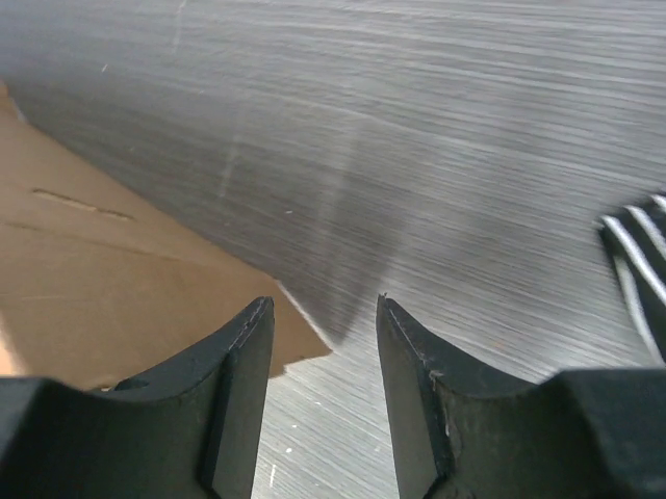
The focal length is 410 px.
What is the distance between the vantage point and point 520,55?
0.627 feet

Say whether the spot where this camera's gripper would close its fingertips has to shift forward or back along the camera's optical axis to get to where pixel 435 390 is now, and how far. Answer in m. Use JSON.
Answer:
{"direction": "back", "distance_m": 0.081}

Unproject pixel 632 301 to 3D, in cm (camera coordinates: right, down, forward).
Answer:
(12.6, 2.0, 16.8)

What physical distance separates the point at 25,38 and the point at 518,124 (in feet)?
1.450

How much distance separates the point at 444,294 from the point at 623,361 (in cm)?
8.2

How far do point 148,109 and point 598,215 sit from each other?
0.302 m

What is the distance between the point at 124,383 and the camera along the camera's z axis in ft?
0.243

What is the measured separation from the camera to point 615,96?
0.175m

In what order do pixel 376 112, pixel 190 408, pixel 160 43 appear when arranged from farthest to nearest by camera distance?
1. pixel 160 43
2. pixel 376 112
3. pixel 190 408

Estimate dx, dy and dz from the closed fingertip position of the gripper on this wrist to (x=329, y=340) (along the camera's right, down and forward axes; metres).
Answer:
(0.003, 0.034, 0.096)

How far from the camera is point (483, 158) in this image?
20.1 centimetres

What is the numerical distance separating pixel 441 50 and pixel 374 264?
11.7 centimetres

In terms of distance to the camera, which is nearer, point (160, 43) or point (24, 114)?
point (160, 43)

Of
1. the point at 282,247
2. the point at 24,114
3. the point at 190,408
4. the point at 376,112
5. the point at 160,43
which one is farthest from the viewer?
the point at 24,114

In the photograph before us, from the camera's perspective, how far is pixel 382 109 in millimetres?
224

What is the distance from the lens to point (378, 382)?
0.232 meters

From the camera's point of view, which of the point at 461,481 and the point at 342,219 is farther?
the point at 342,219

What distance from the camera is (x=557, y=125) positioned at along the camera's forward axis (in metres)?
0.186

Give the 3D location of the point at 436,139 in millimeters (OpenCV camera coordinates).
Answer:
(56, -59, 211)

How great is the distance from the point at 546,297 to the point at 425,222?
0.224 feet

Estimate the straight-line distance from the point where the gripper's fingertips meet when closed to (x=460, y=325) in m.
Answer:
0.095

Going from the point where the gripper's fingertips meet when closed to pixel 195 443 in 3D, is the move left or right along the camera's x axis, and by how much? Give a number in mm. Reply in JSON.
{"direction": "left", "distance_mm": 19}

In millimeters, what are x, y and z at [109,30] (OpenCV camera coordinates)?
(-175, -180, 325)

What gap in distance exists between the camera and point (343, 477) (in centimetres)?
24.5

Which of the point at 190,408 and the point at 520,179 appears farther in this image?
the point at 520,179

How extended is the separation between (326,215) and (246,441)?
0.158 meters

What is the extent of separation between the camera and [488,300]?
203mm
